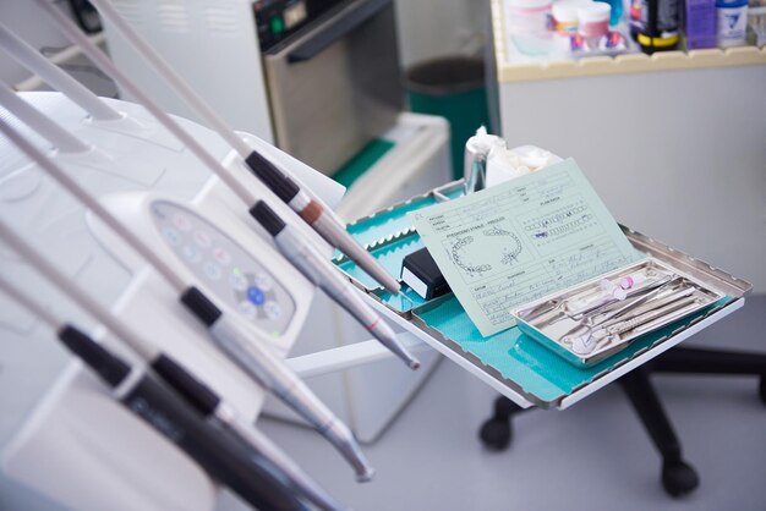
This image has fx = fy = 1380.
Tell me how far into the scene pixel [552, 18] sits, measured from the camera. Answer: 5.5 ft
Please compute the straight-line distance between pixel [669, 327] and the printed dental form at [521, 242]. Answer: 0.5 ft
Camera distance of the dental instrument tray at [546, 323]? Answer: 4.2 ft
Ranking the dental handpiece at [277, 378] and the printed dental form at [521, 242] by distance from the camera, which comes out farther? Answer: the printed dental form
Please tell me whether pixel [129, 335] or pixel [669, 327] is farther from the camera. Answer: pixel [669, 327]
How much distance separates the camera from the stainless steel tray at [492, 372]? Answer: 4.1 ft
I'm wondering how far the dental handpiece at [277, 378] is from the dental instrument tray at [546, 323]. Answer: 1.1 ft
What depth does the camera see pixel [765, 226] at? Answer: 5.6 ft
